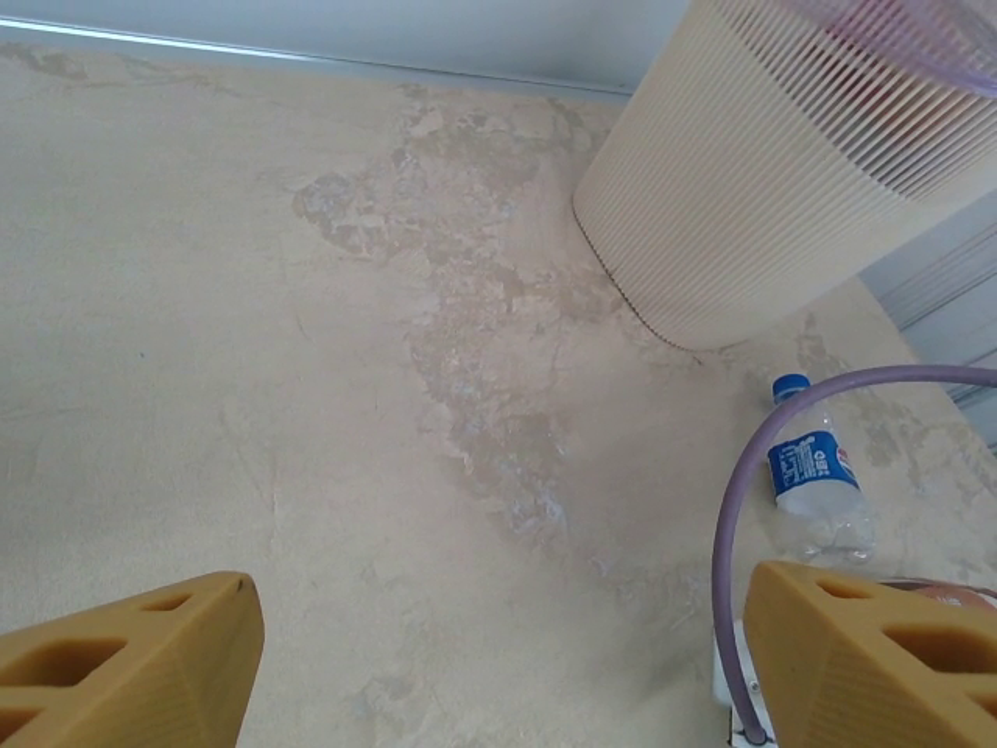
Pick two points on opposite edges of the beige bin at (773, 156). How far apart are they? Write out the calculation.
Real span ≈ 24.9 cm
Edge pixels: (593, 248), (890, 65)
Apparent span = √((890 - 593)² + (248 - 65)²) = 349 px
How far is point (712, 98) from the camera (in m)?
0.405
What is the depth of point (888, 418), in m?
0.606
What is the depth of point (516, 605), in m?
0.340
